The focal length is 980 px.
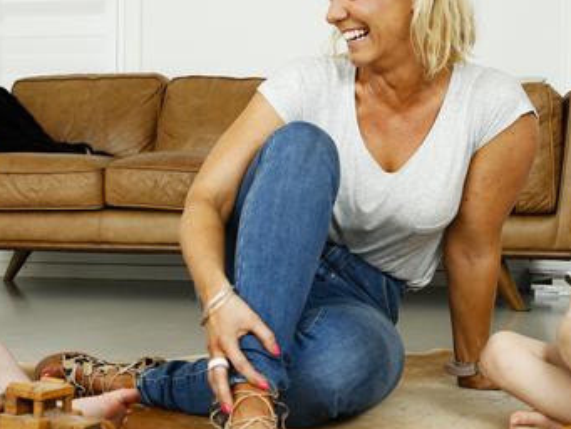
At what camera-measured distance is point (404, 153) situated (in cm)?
159

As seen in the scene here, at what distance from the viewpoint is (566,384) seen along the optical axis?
1.41 m

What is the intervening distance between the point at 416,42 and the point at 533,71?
2501 millimetres

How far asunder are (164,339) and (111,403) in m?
1.06

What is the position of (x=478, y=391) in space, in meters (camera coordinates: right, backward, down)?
(0.35, -1.79, 0.32)

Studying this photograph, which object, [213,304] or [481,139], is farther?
[481,139]

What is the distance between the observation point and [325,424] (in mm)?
1531

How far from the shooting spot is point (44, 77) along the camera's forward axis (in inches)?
157

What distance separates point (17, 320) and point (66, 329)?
0.24 metres

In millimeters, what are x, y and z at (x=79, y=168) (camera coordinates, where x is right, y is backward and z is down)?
(-658, -3168, -147)

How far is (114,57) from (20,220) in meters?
1.21

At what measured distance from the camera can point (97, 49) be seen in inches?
167

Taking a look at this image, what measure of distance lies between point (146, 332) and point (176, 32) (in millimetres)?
1897

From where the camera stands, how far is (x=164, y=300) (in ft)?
11.0

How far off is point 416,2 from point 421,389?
730mm

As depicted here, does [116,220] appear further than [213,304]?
Yes

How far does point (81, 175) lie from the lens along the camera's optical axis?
3.17m

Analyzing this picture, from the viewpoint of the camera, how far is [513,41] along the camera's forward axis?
390cm

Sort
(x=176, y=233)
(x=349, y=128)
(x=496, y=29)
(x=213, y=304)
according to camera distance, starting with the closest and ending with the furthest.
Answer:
1. (x=213, y=304)
2. (x=349, y=128)
3. (x=176, y=233)
4. (x=496, y=29)

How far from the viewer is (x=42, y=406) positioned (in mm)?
1251

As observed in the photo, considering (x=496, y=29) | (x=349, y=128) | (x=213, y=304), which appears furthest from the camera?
(x=496, y=29)

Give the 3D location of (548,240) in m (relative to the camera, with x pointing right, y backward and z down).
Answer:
(0.83, -3.10, 0.08)

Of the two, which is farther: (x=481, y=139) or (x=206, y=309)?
(x=481, y=139)
